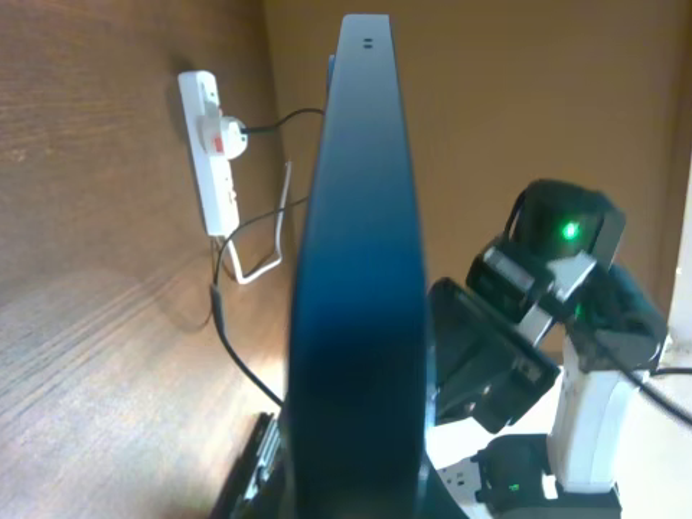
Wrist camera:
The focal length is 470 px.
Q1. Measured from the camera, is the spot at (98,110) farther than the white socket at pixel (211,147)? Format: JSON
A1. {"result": false}

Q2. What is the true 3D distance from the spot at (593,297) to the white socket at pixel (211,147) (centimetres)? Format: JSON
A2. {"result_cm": 45.3}

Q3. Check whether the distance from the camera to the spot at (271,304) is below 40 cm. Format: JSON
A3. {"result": false}

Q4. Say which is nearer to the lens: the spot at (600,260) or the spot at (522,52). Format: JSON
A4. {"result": "spot at (600,260)"}

